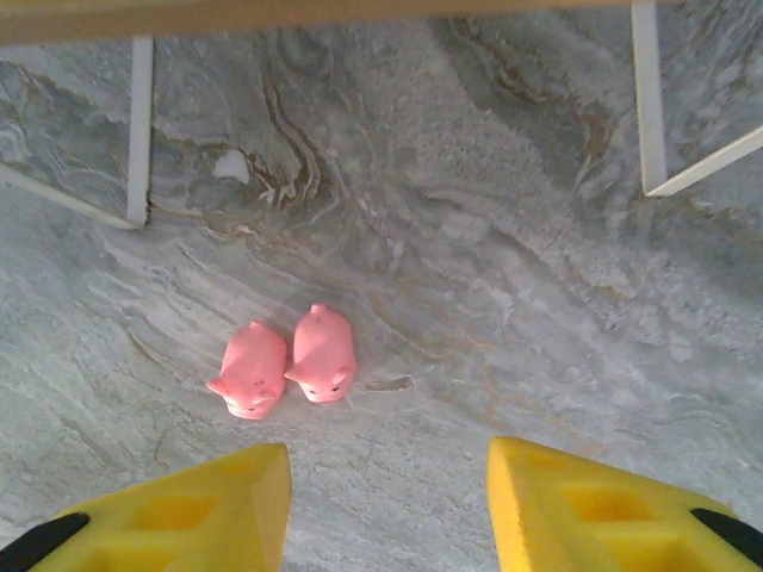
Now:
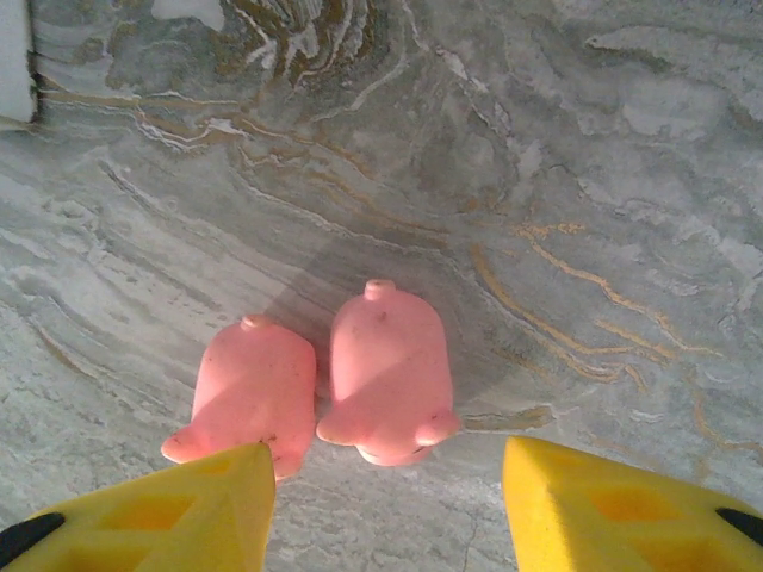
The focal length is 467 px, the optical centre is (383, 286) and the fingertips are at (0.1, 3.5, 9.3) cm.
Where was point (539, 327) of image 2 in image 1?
[404, 334]
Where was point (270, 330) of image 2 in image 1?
[264, 328]
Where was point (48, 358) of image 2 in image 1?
[135, 352]
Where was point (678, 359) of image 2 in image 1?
[474, 350]
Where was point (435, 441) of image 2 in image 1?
[348, 393]
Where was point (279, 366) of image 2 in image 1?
[267, 347]
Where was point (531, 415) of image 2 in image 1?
[400, 381]
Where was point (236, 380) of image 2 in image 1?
[246, 351]
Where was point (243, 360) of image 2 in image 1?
[250, 341]
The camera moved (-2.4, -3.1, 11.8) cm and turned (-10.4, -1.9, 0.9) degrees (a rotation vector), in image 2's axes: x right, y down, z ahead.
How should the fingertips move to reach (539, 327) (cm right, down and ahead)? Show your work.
Same point in image 1: (404, 334)
Lens distortion: small
With the camera's turn undone = (404, 334) rotated by (10.4, 1.9, -0.9) degrees = (420, 249)
Parallax in x = 420 − 539 = -119 px
Pixels from centre = 420 − 383 = 37 px
Depth = (focal length × move right − pixels from centre × move ahead) ÷ parallax = (467 × (-2.4) − 37 × 11.8) ÷ (-119) = (-1120.8 − 436.6) ÷ (-119) = -1557.4 ÷ (-119) = 13.1 cm
Right of the camera = (x − centre x) × depth ÷ focal length = (539 − 383) × 13.1 ÷ 467 = 4.4 cm
Down from the camera = (y − centre y) × depth ÷ focal length = (327 − 286) × 13.1 ÷ 467 = 1.2 cm
From the fingertips = (right, down, depth) − fingertips = (4.4, 1.2, 13.1) − (0.1, 3.5, 9.3) = (4.3, -2.3, 3.8) cm
Between the fingers? no
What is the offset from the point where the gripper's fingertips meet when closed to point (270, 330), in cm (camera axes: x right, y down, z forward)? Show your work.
Same point in image 1: (264, 328)
Lens distortion: small
With the camera's turn undone = (264, 328) rotated by (10.4, 1.9, -0.9) degrees = (280, 245)
Parallax in y = 245 − 330 = -85 px
Pixels from centre = 245 − 286 = -41 px
Depth = (focal length × move down − pixels from centre × move ahead) ÷ parallax = (467 × (-3.1) − (-41) × 11.8) ÷ (-85) = (-1447.7 − (-483.8)) ÷ (-85) = -963.9 ÷ (-85) = 11.3 cm
Right of the camera = (x − centre x) × depth ÷ focal length = (270 − 383) × 11.3 ÷ 467 = -2.7 cm
Down from the camera = (y − centre y) × depth ÷ focal length = (330 − 286) × 11.3 ÷ 467 = 1.1 cm
From the fingertips = (right, down, depth) − fingertips = (-2.7, 1.1, 11.3) − (0.1, 3.5, 9.3) = (-2.8, -2.4, 2.0) cm
Between the fingers? no
